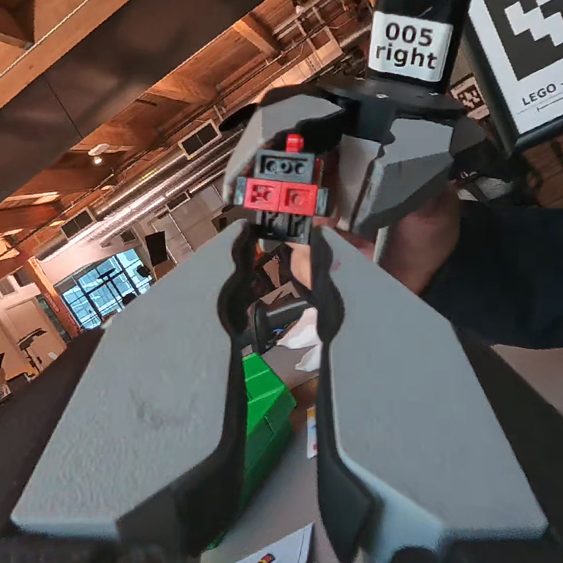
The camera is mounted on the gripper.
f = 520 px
Of the point at <383, 204> and the point at <102, 49>, which lies nearer to the camera? Answer: point at <383, 204>
The point at <425, 433>: less than 5 inches from camera? Answer: Yes
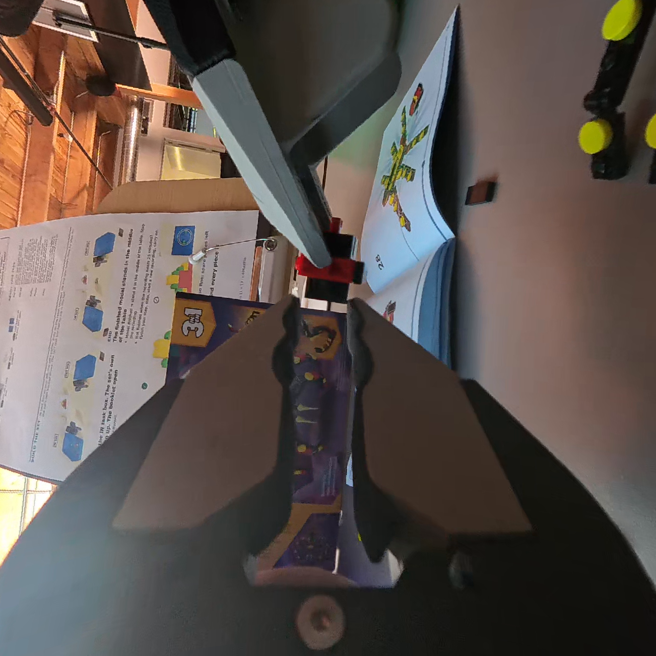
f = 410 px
Of the point at <269, 323> and the assembly seen at <331, 268>, which lies nearer to the camera? Answer: point at <269, 323>
The point at <87, 361>: less than 9 inches from camera? Answer: No
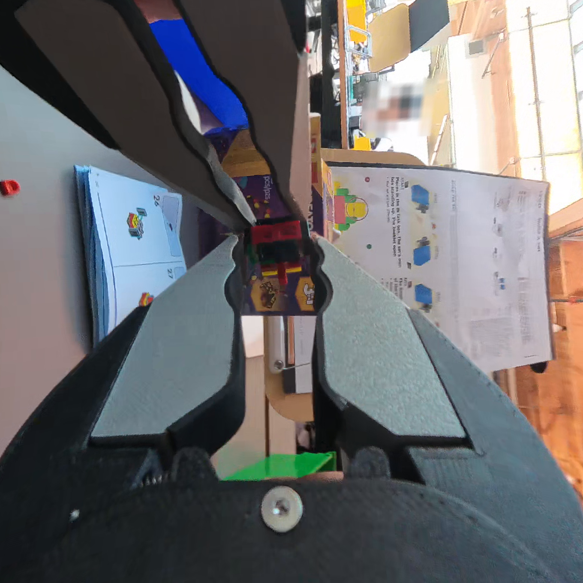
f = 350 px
Of the propped printed sheet seen at <447, 260> and the purple lego box seen at <280, 296>, which lies nearer to the camera? Answer: purple lego box
The open instruction booklet seen at <130, 243>: less than 4.5 inches from camera? Answer: No
